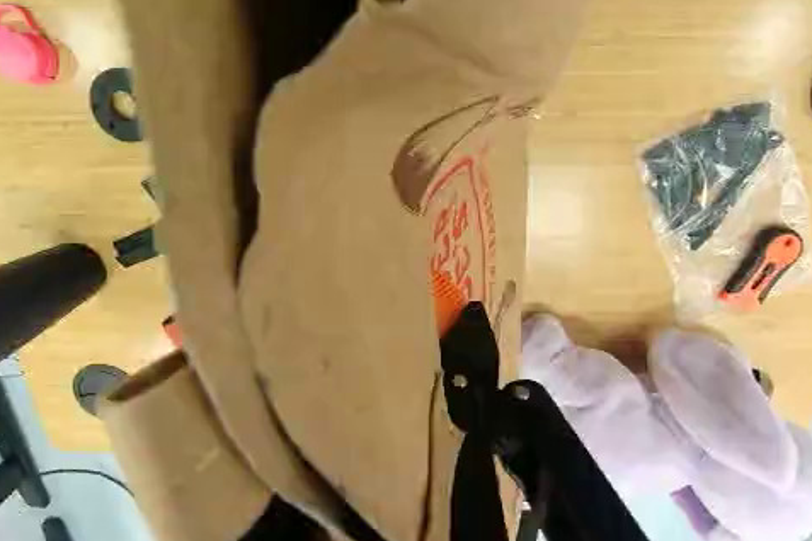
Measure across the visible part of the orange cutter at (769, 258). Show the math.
Actual size ≈ 9.7 cm
Endpoints: (741, 303), (789, 229)
Size in pixels = √((789 - 741)² + (303 - 229)²) = 88 px
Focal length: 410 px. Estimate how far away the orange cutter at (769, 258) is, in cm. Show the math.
Distance from the camera = focal length × actual size / size in pixels = 410 × 9.7 / 88 = 45.2 cm
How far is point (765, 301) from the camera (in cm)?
48.1
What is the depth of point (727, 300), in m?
0.47
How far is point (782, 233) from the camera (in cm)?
44.1
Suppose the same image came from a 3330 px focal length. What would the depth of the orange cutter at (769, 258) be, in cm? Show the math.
Distance from the camera = focal length × actual size / size in pixels = 3330 × 9.7 / 88 = 367.1 cm
